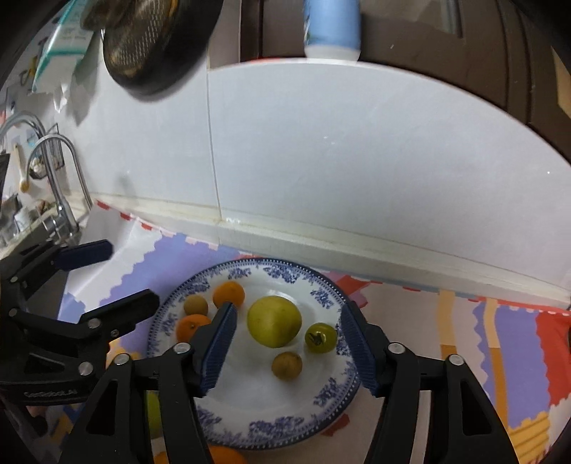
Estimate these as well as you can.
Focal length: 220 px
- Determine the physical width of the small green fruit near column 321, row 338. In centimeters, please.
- That'd be about 2.9 centimeters.
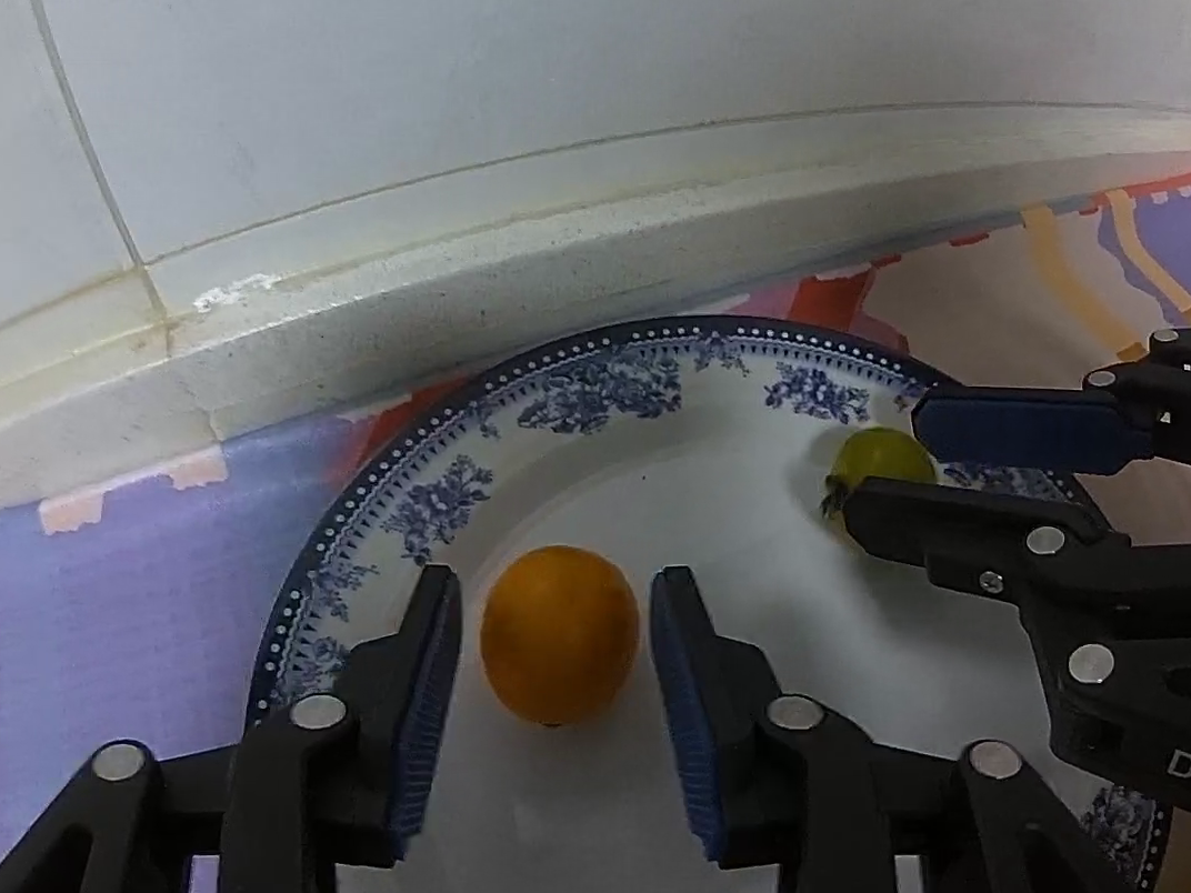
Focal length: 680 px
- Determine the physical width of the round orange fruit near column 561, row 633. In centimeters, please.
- That'd be about 2.7 centimeters.
